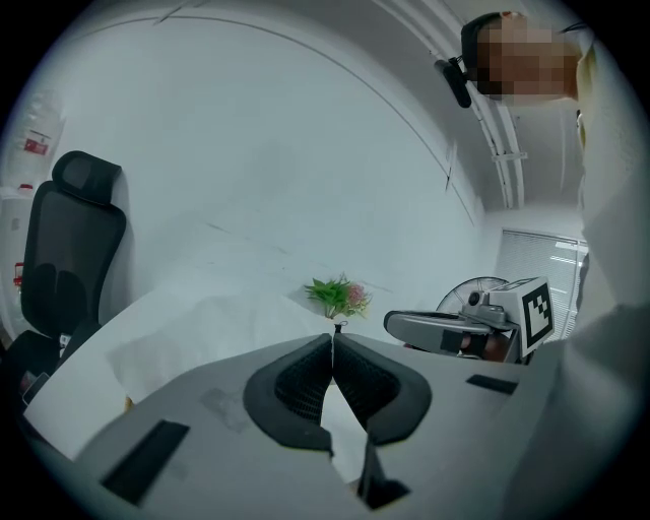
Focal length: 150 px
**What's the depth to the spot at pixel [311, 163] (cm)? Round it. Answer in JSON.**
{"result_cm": 57}

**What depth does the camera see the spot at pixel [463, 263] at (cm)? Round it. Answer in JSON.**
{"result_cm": 145}

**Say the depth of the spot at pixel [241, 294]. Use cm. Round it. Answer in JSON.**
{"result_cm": 55}

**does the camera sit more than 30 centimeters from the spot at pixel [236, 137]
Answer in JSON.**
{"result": true}

